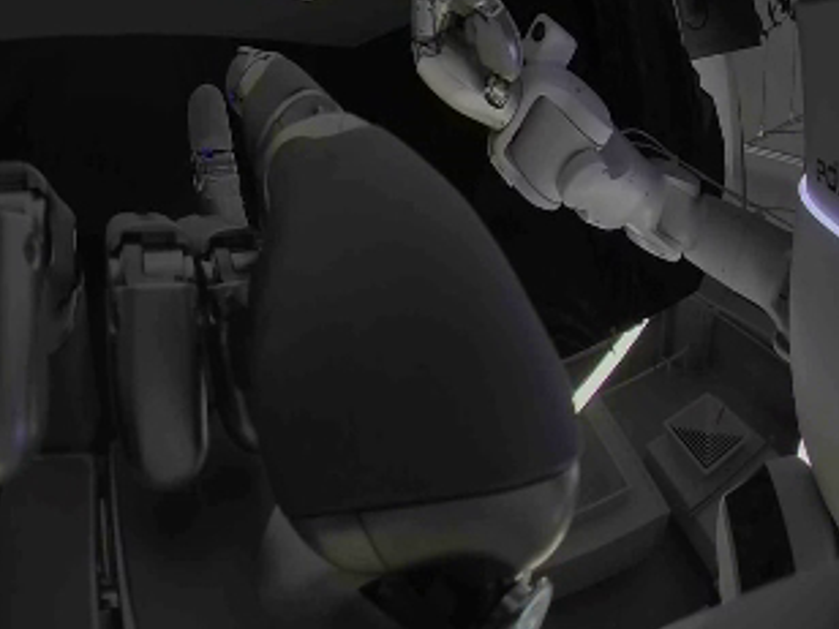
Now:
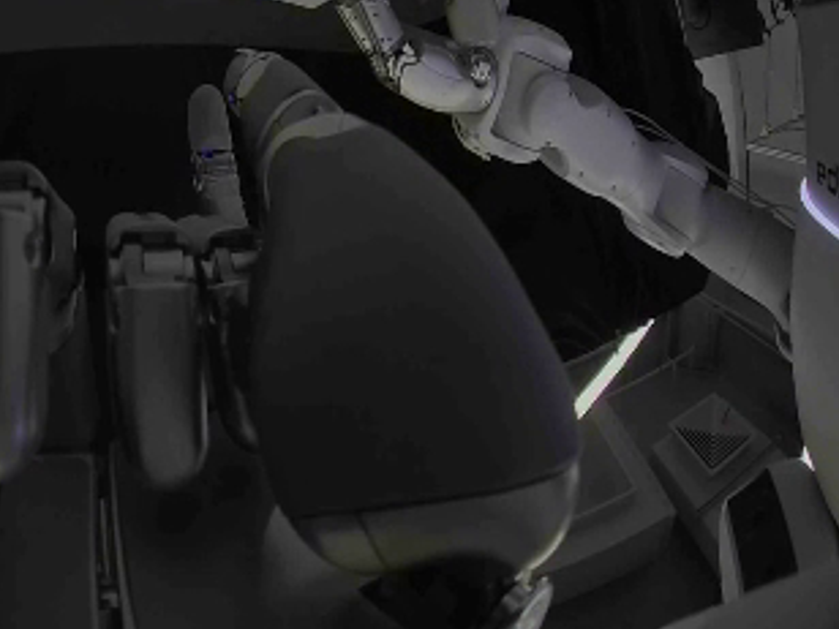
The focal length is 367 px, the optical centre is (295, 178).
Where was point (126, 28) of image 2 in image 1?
[119, 17]
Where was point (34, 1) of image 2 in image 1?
out of view
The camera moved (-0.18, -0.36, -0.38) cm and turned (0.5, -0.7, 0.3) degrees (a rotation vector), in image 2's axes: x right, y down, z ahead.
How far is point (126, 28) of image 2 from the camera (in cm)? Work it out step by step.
Match in image 1: (119, 17)
Lens distortion: too large to triangulate
Depth by eye ≈ 29.4 cm
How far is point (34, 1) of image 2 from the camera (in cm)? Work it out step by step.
Match in image 1: out of view, so can't triangulate
Depth by eye ≈ 18.9 cm
